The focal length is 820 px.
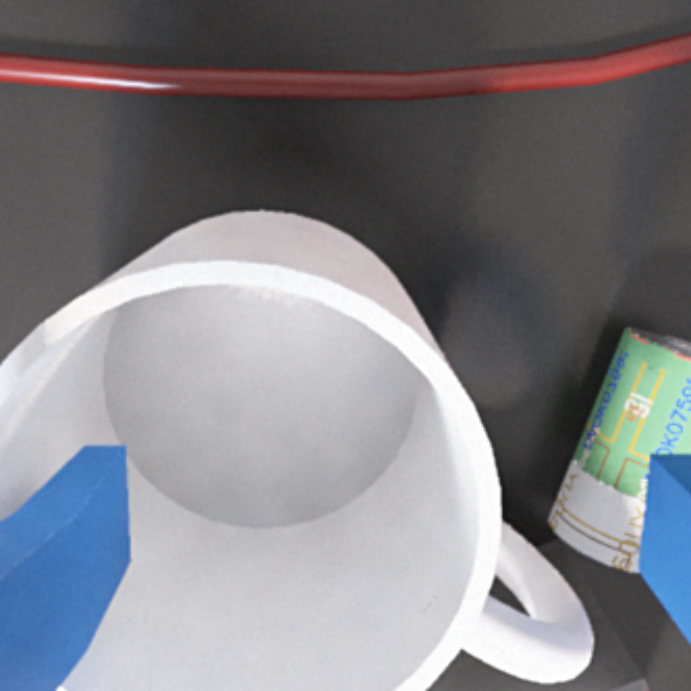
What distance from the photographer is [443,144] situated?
0.611ft

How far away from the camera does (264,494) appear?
0.201m

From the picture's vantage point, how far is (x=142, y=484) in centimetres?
19.6

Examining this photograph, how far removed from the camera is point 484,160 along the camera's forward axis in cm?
18.7

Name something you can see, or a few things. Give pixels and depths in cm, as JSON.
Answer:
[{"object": "mug", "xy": [268, 494], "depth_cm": 20.1}, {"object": "battery", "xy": [631, 426], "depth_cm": 18.0}]
